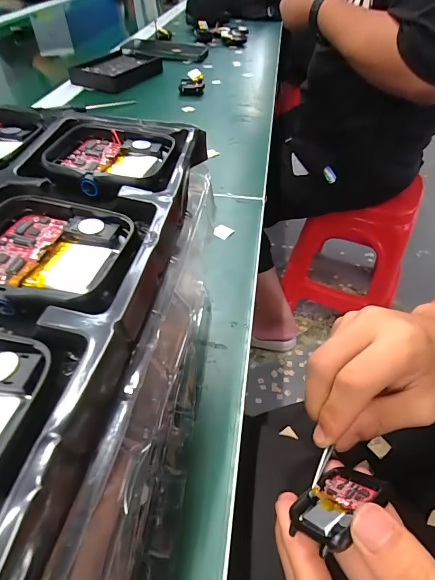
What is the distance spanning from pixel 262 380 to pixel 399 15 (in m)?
0.826

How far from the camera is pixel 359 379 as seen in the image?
7.35 inches

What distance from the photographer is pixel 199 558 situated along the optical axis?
0.480 feet

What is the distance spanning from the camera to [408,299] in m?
1.359

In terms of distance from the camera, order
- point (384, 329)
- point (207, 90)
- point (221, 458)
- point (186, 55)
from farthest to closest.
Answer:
1. point (186, 55)
2. point (207, 90)
3. point (384, 329)
4. point (221, 458)

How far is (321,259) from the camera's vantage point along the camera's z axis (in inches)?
54.57

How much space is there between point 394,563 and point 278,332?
0.913m

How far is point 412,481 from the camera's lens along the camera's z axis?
291 mm

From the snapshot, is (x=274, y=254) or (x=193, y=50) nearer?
(x=193, y=50)

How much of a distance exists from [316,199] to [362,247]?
63.3 centimetres

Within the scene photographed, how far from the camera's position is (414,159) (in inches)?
30.07

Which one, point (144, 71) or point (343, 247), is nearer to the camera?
point (144, 71)

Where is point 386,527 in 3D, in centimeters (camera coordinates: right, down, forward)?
(7.1, 10.0, 14.6)

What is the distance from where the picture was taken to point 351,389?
18.6 cm

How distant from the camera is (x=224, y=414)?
188 millimetres

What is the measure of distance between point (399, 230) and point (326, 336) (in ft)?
1.313

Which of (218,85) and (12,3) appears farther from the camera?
(12,3)

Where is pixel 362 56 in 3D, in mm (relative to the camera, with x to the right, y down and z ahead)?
(262, -422, 625)

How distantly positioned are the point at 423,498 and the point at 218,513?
221 mm

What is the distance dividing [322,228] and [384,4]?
51.6 cm

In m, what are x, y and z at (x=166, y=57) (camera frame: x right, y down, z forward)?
(-0.096, -0.437, 0.652)

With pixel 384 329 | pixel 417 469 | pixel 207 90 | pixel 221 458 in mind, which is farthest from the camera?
pixel 207 90

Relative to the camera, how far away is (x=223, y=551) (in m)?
0.149
